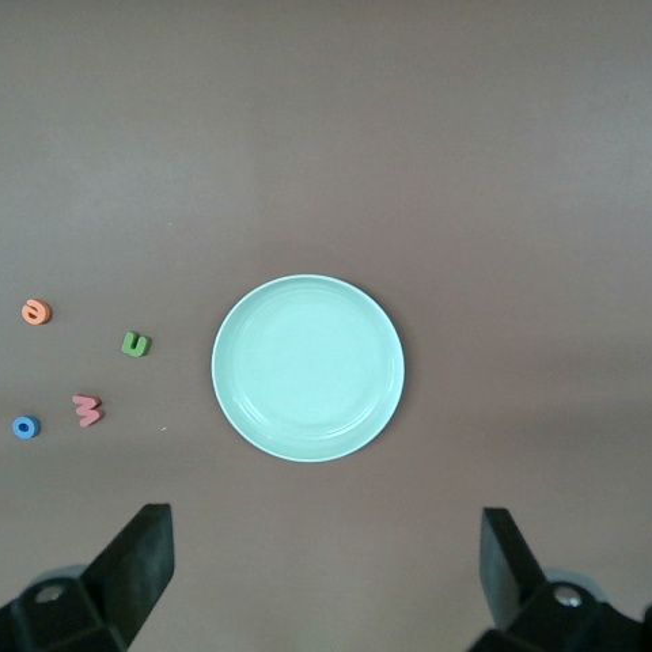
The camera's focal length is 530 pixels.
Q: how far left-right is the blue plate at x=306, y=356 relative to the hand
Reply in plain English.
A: That's 49 mm left.
